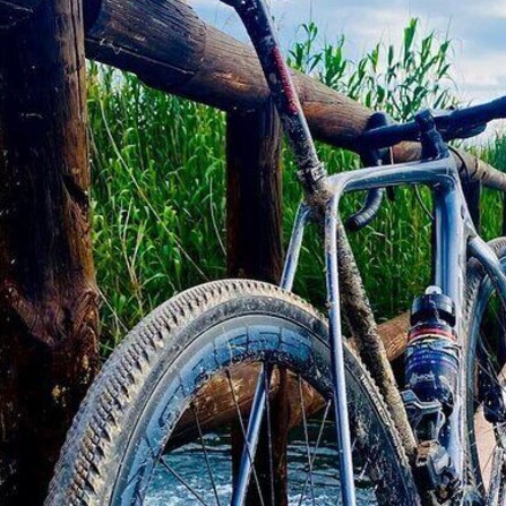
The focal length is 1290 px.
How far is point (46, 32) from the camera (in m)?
1.511
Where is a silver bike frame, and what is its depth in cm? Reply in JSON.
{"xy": [446, 279], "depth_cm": 205.6}
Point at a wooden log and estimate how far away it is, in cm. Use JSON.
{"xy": [241, 392], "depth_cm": 183.7}
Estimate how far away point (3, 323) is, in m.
1.506
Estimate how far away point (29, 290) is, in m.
1.507
